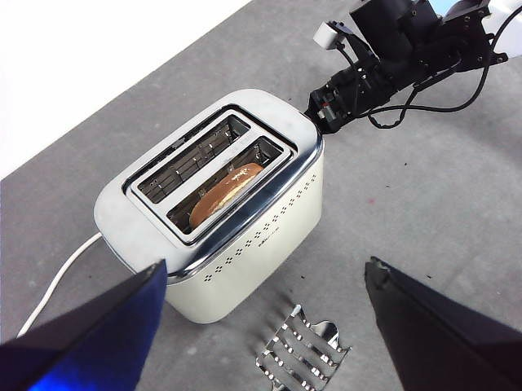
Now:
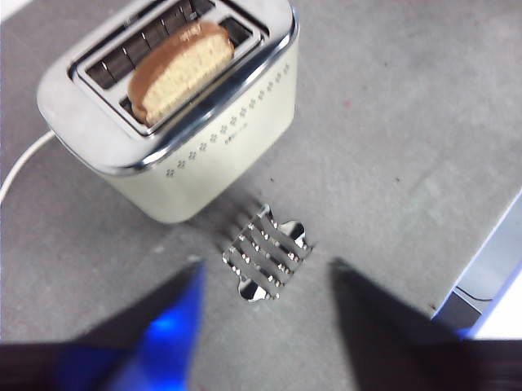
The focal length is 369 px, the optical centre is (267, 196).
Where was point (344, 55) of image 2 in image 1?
[366, 157]
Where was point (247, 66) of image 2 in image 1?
[278, 178]
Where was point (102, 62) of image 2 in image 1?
[152, 178]
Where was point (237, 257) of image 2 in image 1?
[270, 360]
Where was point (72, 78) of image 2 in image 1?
[125, 193]
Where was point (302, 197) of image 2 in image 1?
[333, 295]
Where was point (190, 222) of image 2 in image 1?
[223, 322]
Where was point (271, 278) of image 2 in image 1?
[304, 383]
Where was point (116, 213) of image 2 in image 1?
hidden
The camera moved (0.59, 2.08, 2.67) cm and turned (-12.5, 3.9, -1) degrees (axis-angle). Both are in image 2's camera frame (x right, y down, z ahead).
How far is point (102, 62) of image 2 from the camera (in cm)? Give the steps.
In image 1: (152, 178)
Lens distortion: small
Without the rotation = (152, 178) rotated by (12.5, -3.9, 1) degrees = (120, 91)
Shift in y = 91 - 62 = 29 px
Pixels from centre = 91 - 196 = -105 px
Depth = (focal length × move down - pixels from centre × move ahead) / shift = (369 × 2.08 - (-105) × 2.67) / 29 = (767.52 - (-280.35)) / 29 = 1047.87 / 29 = 36.1 cm
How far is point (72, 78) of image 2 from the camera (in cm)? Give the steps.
In image 1: (125, 193)
Lens distortion: small
Without the rotation = (125, 193) rotated by (12.5, -3.9, 1) degrees = (92, 107)
Shift in y = 107 - 78 = 29 px
Pixels from centre = 107 - 196 = -89 px
Depth = (focal length × move down - pixels from centre × move ahead) / shift = (369 × 2.08 - (-89) × 2.67) / 29 = (767.52 - (-237.63)) / 29 = 1005.15 / 29 = 34.7 cm
